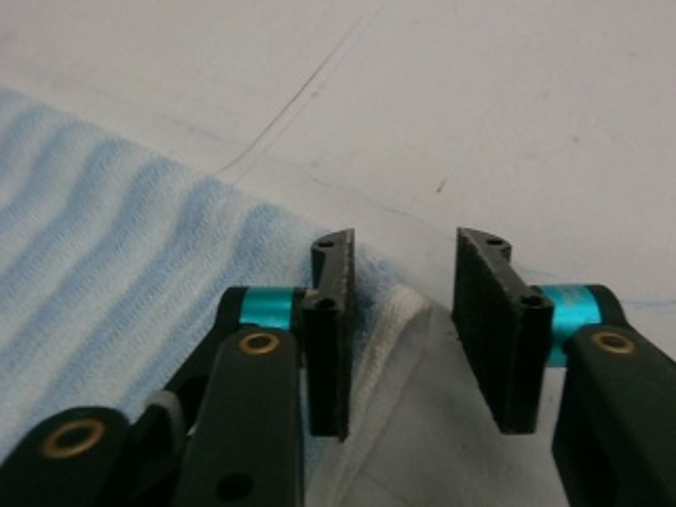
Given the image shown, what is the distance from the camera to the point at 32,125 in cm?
16.8

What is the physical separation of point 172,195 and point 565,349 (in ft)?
0.365

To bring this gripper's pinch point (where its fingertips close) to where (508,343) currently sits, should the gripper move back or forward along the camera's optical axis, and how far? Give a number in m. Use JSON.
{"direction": "back", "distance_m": 0.043}

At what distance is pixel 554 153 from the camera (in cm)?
12.2

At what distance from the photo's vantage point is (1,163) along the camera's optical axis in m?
0.162

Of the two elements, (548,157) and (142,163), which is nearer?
(548,157)

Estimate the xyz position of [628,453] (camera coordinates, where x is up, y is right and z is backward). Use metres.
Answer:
(-0.022, 0.032, -0.049)

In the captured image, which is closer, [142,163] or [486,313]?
[486,313]

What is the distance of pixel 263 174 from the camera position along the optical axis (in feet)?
0.452

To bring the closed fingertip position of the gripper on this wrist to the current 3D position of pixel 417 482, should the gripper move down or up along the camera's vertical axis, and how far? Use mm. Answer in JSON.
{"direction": "down", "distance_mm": 40}

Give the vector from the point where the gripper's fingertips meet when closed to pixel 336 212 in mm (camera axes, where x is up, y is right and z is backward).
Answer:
(18, -14, -15)

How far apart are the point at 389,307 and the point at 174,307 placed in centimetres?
5.0

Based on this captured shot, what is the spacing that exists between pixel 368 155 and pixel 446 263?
0.135ft

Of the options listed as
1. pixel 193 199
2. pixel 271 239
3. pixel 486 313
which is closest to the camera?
pixel 486 313

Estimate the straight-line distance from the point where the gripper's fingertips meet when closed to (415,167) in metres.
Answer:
0.036

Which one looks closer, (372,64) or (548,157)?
(548,157)

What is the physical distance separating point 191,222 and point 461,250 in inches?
2.80

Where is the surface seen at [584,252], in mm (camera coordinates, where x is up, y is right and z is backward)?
(0, 59, -108)

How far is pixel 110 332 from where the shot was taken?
0.109 meters

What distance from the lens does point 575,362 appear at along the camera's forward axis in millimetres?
63

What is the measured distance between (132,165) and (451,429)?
119mm

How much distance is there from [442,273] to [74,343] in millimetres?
97

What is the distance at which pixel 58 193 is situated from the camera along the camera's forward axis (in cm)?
15.0

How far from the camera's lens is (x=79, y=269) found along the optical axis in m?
0.134

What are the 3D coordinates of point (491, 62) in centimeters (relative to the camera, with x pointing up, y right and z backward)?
(6.0, 4.8, -14.2)

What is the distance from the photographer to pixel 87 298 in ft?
0.421

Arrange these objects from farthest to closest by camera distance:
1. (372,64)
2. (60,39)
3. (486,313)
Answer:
(60,39) > (372,64) > (486,313)
